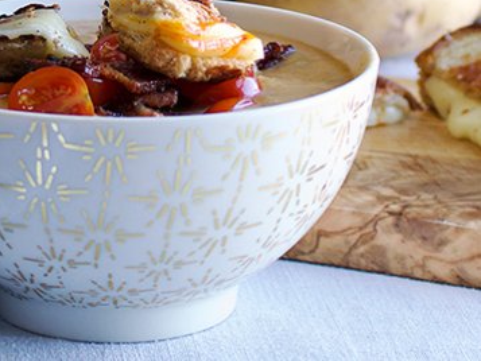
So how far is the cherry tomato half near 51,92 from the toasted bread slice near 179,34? 38 mm.
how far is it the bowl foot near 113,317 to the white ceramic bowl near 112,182 55 mm.
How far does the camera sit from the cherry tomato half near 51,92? 549 mm.
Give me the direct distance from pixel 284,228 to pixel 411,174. 114 mm.
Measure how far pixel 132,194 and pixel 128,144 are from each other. 15 mm.
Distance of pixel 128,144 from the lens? 524 mm.
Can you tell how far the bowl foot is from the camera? 565 mm.
